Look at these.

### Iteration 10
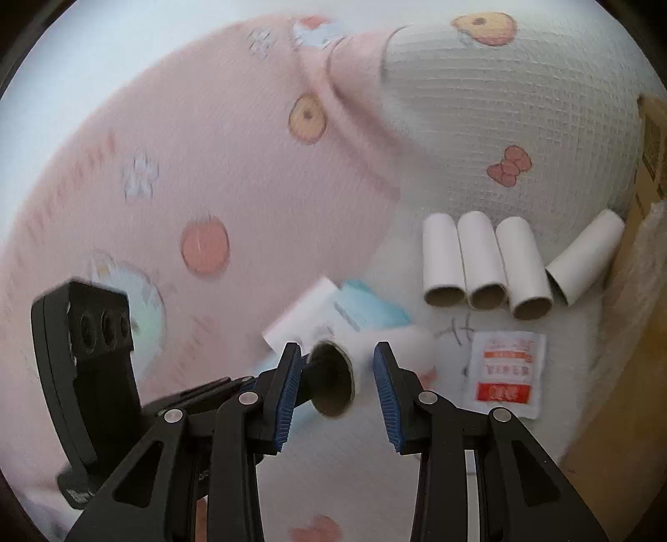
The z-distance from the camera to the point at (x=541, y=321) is 17.9 cm.
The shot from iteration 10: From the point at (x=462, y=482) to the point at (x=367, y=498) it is 18.9 cm.
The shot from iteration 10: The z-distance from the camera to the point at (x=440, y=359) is 21.5 cm.

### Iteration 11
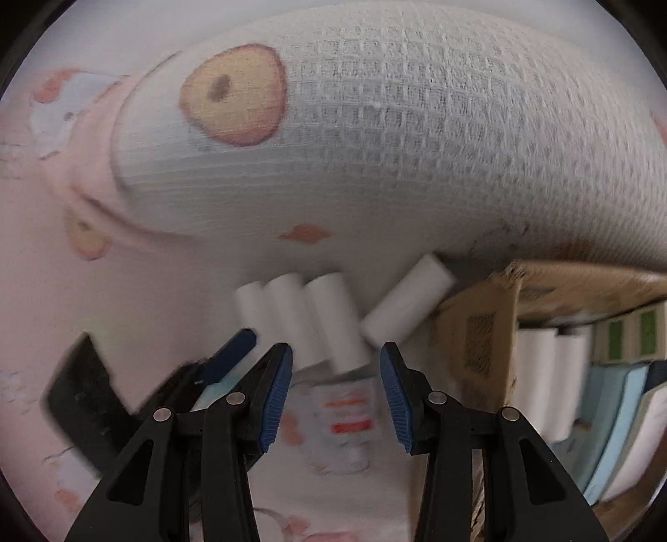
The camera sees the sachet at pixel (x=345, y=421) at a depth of 24.8 cm.
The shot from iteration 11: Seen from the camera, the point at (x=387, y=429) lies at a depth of 24.0 cm.
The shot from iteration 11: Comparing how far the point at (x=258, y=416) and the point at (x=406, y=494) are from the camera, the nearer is the point at (x=258, y=416).
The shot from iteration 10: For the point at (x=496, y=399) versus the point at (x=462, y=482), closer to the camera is the point at (x=462, y=482).
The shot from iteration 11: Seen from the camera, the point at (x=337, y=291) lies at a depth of 25.0 cm.
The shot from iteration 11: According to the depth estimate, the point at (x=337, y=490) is 24.1 cm from the camera.
